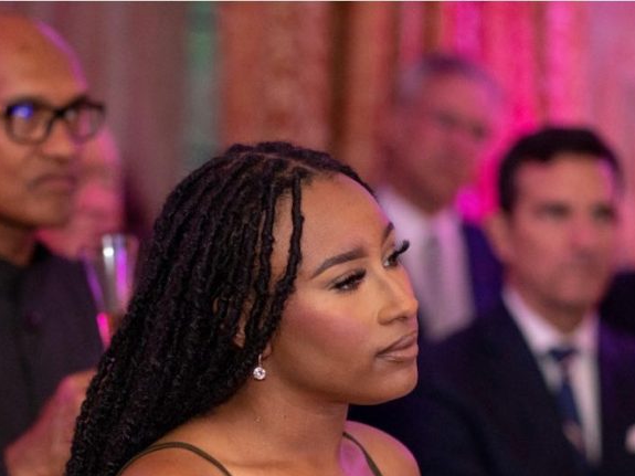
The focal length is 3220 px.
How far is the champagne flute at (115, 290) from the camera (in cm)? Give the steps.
Edges: (118, 232), (105, 347)
Real size ≈ 20.6 cm
Size in the image = √((118 − 105)² + (347 − 232)²) = 116 px
Depth = focal length × real size ÷ size in the image = 3220 × 20.6 ÷ 116 = 571.8 cm
